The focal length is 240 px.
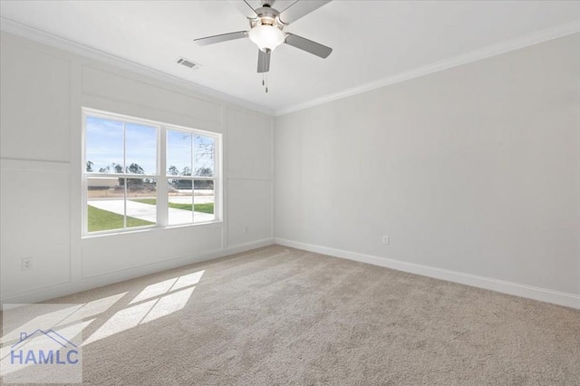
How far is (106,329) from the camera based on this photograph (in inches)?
79.8

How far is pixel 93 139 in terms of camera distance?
298cm

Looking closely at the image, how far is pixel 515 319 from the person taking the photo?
2.20m

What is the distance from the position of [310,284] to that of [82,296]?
99.6 inches

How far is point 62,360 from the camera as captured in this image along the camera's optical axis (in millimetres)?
1671

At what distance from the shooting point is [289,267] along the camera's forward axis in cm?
361

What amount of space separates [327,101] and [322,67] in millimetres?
1085

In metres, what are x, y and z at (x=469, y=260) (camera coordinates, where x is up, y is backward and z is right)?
(-0.82, -2.95, 2.19)

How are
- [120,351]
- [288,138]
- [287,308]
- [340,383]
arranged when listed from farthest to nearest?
[288,138] > [287,308] > [120,351] > [340,383]

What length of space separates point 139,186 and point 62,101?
1.21 metres

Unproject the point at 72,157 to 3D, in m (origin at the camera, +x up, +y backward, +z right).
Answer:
(0.40, -2.73, -2.45)

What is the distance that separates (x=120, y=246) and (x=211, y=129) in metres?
2.16

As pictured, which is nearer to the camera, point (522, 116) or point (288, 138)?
point (522, 116)

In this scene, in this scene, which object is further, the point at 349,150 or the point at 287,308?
the point at 349,150

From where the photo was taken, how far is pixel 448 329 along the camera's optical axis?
204 cm

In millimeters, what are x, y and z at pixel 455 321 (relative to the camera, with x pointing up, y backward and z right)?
(-1145, -2168, 1477)

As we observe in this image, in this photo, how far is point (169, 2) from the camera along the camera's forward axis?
6.81ft

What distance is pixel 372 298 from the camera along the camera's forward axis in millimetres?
2621

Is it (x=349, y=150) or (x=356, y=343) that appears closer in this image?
(x=356, y=343)

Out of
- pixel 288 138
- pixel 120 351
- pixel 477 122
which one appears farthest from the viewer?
pixel 288 138

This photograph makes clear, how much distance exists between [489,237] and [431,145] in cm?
130

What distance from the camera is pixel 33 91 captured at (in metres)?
2.49

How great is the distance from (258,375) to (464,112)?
11.4 feet
